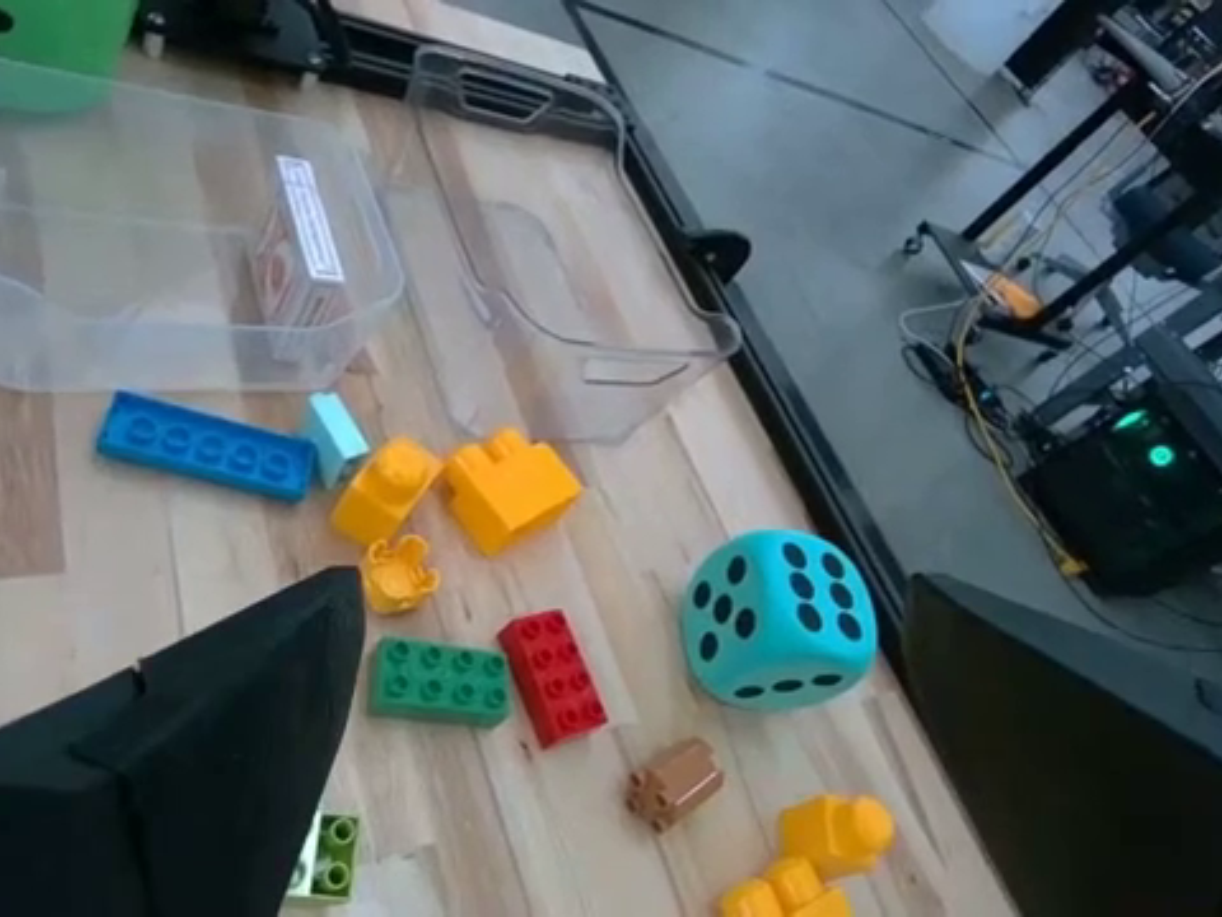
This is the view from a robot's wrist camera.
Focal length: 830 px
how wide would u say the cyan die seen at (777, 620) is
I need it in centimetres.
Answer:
Looks like 10.8cm.
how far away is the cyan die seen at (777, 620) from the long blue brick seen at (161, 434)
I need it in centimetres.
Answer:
About 32.6cm apart.
